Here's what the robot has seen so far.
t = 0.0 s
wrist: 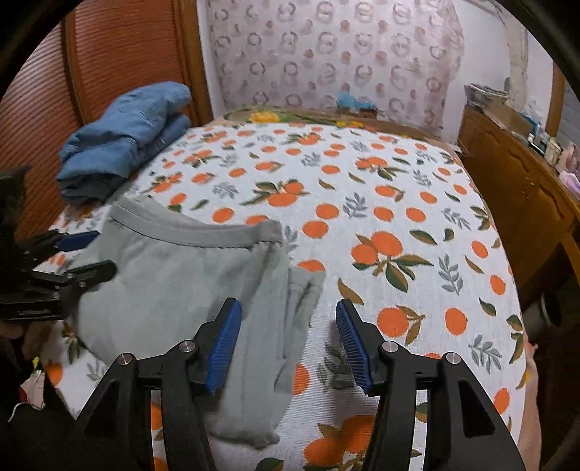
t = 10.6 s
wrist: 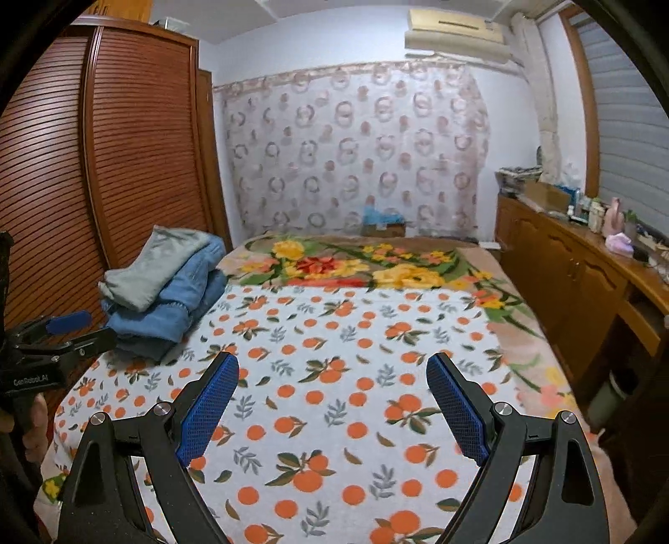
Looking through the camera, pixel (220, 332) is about 18 inches away.
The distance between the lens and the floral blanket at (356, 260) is 52 inches.
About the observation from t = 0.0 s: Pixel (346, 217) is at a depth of 8 inches.
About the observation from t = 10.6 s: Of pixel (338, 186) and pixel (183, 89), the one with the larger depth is pixel (338, 186).
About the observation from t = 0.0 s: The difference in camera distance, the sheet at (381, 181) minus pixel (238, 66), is -54 inches.
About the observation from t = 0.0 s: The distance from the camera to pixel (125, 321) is 5 inches.
